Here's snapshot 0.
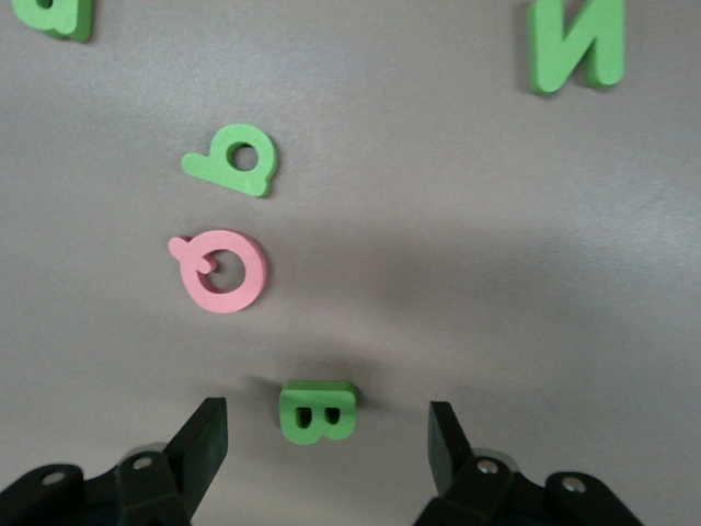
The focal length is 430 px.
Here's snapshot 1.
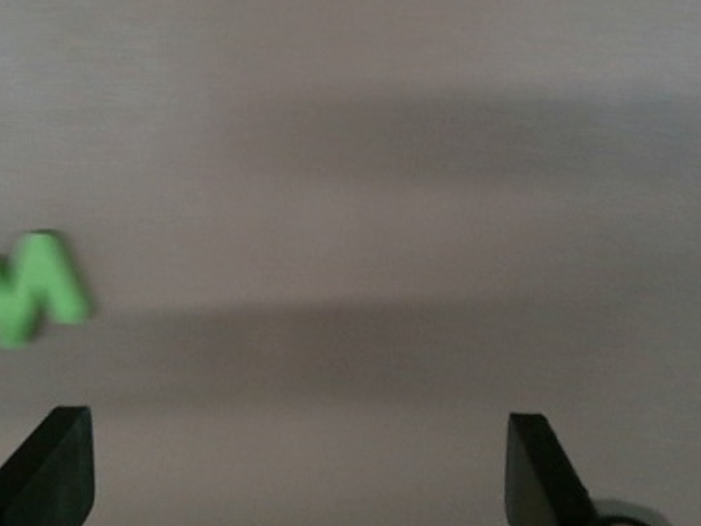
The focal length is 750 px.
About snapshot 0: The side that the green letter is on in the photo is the right.
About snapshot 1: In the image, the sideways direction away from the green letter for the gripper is right.
